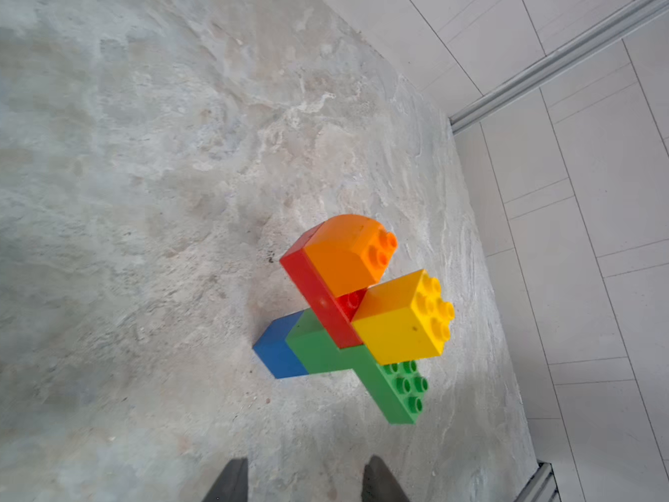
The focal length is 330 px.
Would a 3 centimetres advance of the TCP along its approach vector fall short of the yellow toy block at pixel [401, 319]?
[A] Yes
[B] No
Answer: [A] Yes
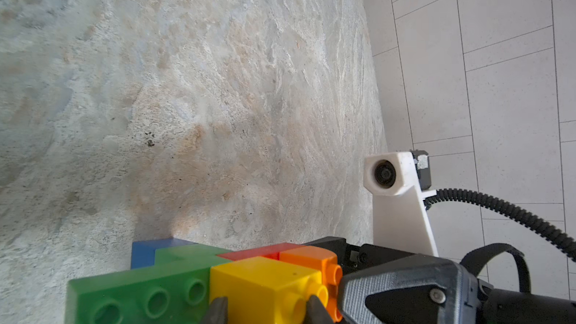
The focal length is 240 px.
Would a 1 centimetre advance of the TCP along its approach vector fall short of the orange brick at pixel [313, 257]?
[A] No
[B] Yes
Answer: [B] Yes
